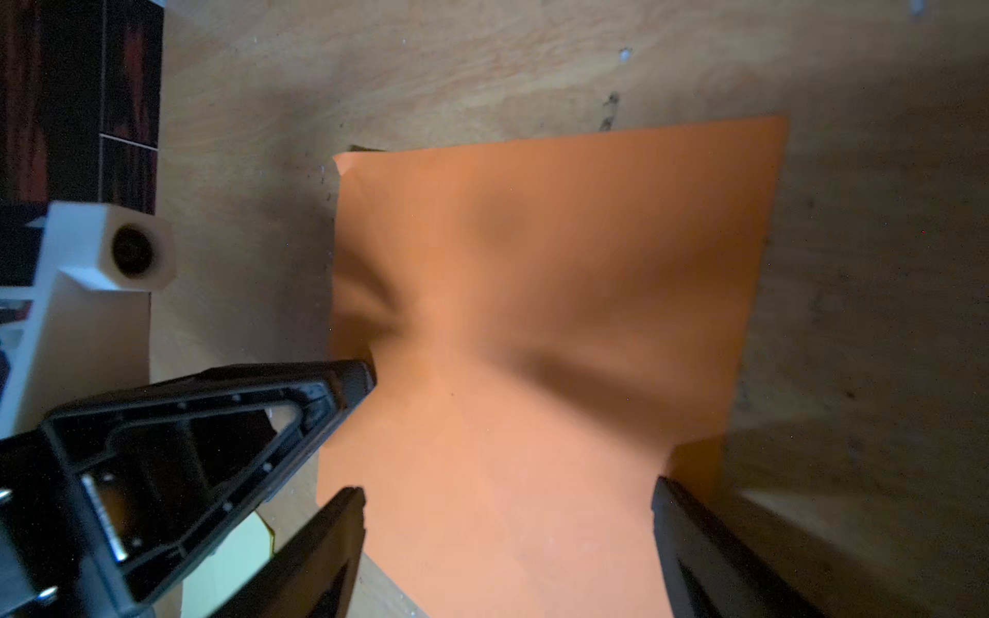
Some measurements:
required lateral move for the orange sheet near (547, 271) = Right
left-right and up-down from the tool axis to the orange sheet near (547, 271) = Right: 1.5 cm, up: 4.5 cm
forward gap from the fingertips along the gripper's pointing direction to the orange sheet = 4.8 cm
